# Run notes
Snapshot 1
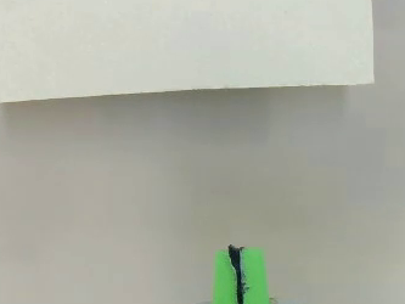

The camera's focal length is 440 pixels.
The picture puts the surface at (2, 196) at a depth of 45 centimetres.
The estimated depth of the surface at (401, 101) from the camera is 42 centimetres.
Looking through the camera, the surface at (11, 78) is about 33 centimetres away.
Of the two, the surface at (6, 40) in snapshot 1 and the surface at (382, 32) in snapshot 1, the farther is the surface at (382, 32) in snapshot 1.
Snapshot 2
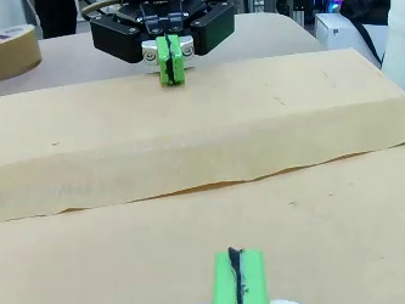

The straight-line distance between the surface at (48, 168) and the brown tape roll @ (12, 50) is 44 centimetres.
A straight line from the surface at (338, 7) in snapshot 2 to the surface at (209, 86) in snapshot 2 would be 212 centimetres long.
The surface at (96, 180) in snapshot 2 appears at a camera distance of 23 centimetres.
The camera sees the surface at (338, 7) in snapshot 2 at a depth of 216 centimetres.
